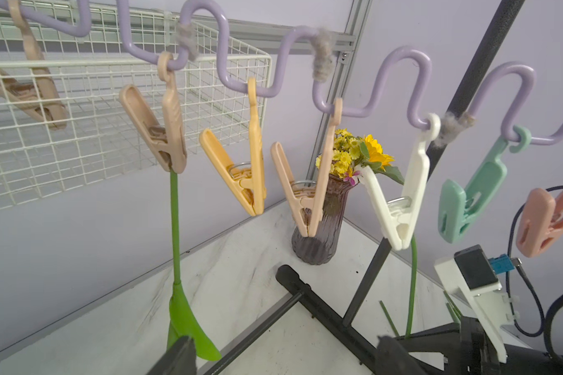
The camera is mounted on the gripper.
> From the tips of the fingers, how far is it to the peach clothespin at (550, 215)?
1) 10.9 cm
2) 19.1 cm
2
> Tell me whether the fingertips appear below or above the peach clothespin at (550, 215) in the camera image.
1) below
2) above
1
